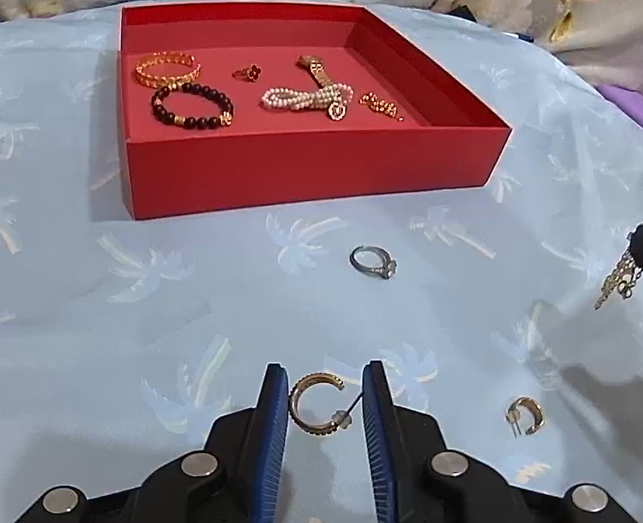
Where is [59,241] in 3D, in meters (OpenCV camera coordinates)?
(-0.133, -0.010, 0.208)

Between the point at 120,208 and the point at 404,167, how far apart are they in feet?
0.547

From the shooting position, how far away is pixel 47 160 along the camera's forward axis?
0.827 feet

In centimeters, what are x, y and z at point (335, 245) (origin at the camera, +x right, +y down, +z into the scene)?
(0.8, -0.8, 24.3)

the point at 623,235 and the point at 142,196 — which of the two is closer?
the point at 142,196

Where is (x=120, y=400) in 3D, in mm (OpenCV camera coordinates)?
(-76, 53, 158)

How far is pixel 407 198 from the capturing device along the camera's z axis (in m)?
0.287

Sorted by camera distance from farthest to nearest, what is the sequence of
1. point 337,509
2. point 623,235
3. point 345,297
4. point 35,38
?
point 35,38 → point 623,235 → point 345,297 → point 337,509

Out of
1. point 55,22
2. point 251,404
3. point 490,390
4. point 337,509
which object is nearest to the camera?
point 337,509

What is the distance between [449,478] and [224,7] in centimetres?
42.1

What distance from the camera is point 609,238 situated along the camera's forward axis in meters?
0.305

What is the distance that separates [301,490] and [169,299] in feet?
0.328

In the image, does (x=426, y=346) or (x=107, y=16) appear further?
(x=107, y=16)

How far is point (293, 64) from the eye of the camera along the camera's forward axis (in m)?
0.399

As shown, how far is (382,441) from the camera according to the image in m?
0.088

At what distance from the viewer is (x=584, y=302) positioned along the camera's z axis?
24.7 centimetres

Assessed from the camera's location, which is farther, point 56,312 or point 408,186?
point 408,186

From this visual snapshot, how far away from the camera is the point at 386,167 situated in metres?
0.268

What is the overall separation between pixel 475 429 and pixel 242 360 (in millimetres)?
101

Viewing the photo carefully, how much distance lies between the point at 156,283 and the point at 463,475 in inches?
6.56

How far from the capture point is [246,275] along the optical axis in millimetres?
217

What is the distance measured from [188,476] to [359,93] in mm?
362

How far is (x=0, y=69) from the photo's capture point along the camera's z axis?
0.319 m
